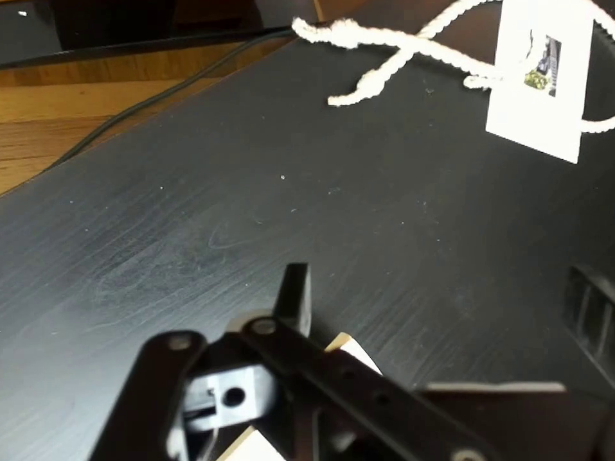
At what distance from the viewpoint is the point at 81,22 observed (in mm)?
611

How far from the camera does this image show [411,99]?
42.3cm

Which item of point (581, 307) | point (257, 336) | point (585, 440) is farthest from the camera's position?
point (581, 307)

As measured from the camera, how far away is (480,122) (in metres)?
0.451

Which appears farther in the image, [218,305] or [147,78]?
[147,78]

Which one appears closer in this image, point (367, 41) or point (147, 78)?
point (367, 41)

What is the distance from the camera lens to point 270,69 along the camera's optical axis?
37.7 cm

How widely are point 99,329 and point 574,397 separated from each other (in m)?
0.307

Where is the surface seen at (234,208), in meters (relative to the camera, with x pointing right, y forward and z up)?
(-0.055, 0.363, 0.016)

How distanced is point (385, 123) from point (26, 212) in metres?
0.279

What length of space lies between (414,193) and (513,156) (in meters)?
0.128

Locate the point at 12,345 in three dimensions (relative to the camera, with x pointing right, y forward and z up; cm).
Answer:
(-18.3, 31.0, -7.2)

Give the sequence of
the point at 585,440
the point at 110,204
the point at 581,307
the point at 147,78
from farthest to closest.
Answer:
the point at 147,78, the point at 110,204, the point at 581,307, the point at 585,440

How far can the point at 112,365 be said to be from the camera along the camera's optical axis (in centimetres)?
32.9

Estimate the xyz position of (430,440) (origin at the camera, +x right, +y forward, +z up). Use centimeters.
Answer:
(1.9, 7.0, -3.2)

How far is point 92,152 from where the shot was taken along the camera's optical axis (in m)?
0.331

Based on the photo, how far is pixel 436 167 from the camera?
43.1 cm

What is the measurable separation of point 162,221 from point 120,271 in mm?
43

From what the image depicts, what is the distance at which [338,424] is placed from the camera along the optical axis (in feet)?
0.279

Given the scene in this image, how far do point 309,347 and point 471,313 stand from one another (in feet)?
1.215

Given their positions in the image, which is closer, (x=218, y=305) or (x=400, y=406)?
(x=400, y=406)

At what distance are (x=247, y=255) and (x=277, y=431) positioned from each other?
0.851 ft

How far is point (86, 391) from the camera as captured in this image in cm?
32.3
